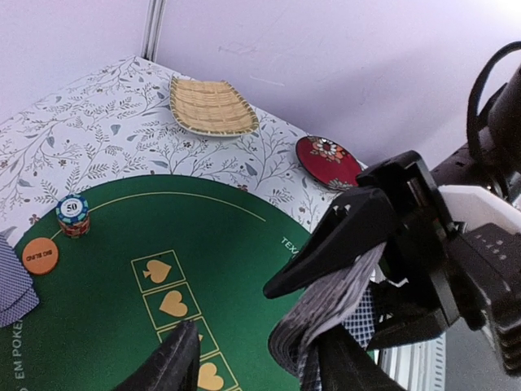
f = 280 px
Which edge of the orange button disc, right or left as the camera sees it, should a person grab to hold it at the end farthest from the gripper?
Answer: Left
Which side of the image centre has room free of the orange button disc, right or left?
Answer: Right
